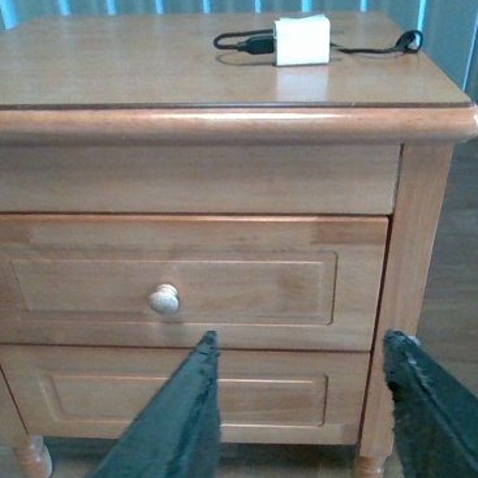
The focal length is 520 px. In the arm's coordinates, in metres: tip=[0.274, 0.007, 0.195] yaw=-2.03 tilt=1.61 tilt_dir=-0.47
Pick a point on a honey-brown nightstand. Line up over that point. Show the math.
Honey-brown nightstand: pixel (160, 124)
Where the gripper would land: below the image
Gap right in the image ≈ -0.072 m
Gap up in the image ≈ 0.277 m
Image right, in the arm's axes = (cos(yaw), sin(yaw)) = (cos(-2.03), sin(-2.03)) = (-0.443, -0.896)
Image up, in the arm's axes = (-sin(yaw), cos(yaw)) = (0.896, -0.443)
Move = gap right · image right + gap up · image up = -0.072 · (-0.443, -0.896) + 0.277 · (0.896, -0.443) = (0.280, -0.058) m
New position = tip + move = (0.274, 0.007) + (0.280, -0.058) = (0.554, -0.051) m
Distance to move = √(0.280² + (-0.058)²) = 0.286 m
Lined up already (within 0.02 m)? 0.286 ≥ 0.02, so no
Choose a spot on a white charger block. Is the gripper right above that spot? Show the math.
White charger block: pixel (301, 39)
Where the gripper would land: below the image
Gap right in the image ≈ 0.036 m
Gap up in the image ≈ 0.386 m
Image right, in the arm's axes = (cos(yaw), sin(yaw)) = (cos(-2.03), sin(-2.03)) = (-0.443, -0.896)
Image up, in the arm's axes = (-sin(yaw), cos(yaw)) = (0.896, -0.443)
Move = gap right · image right + gap up · image up = 0.036 · (-0.443, -0.896) + 0.386 · (0.896, -0.443) = (0.330, -0.203) m
New position = tip + move = (0.274, 0.007) + (0.330, -0.203) = (0.604, -0.196) m
Distance to move = √(0.330² + (-0.203)²) = 0.387 m
Lined up (within 0.02 m)? 0.387 ≥ 0.02, so no
